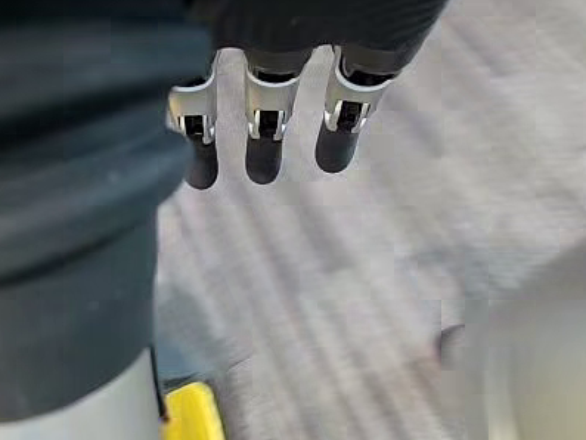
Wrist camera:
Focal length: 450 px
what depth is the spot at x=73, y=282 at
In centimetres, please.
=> 5.1 centimetres.
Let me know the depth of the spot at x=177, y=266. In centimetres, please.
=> 74.5 centimetres.
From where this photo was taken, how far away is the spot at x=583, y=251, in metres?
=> 0.161 metres.
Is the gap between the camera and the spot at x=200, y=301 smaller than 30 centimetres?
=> No.
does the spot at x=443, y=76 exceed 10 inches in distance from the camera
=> Yes.
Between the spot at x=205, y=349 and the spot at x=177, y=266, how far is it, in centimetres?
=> 14.6 centimetres.
